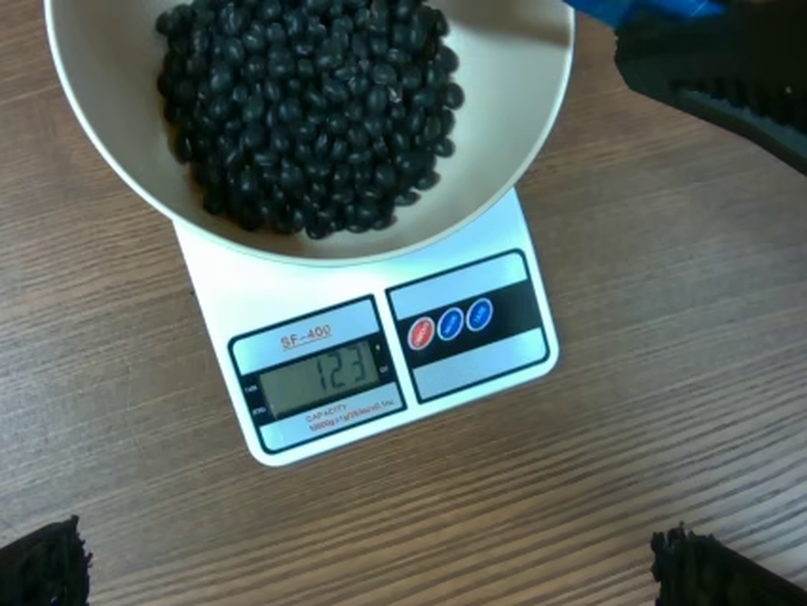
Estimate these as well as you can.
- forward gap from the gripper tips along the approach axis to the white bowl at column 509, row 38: 8 in
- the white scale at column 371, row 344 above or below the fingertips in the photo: above
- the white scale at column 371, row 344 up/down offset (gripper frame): 2 in down
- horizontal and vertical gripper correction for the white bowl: 2 in to the right, then 3 in up
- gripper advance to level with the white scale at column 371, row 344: 7 in
